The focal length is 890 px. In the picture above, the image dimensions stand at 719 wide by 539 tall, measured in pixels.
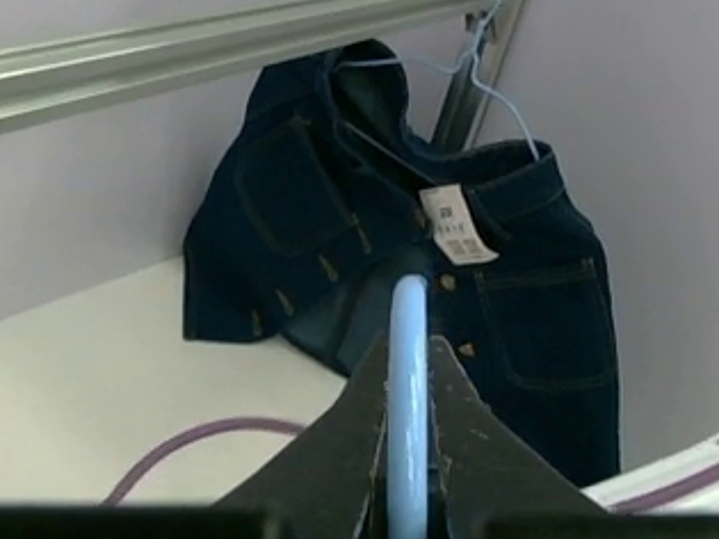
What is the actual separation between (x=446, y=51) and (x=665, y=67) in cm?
22.1

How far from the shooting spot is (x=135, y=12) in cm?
90.0

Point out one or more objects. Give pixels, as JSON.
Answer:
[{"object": "light-blue hanger", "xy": [409, 311]}]

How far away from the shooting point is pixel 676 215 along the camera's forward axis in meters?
0.817

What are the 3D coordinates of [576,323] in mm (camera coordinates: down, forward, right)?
(51, 839, 208)

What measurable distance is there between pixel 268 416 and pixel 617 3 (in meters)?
0.552

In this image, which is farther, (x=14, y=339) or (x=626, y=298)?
(x=14, y=339)

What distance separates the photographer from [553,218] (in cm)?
79.6

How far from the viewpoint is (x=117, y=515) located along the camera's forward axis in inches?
1.36

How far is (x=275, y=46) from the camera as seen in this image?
0.543 metres

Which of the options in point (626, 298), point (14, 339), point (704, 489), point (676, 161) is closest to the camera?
point (704, 489)

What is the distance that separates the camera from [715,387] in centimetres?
85.1

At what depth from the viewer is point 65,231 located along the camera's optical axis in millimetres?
999

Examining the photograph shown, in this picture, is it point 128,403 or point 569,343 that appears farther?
point 128,403

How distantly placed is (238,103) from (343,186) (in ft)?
0.790

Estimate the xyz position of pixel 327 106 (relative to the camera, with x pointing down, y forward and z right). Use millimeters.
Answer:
(-159, 866, -30)

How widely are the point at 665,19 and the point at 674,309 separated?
279 millimetres

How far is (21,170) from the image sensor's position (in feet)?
2.966
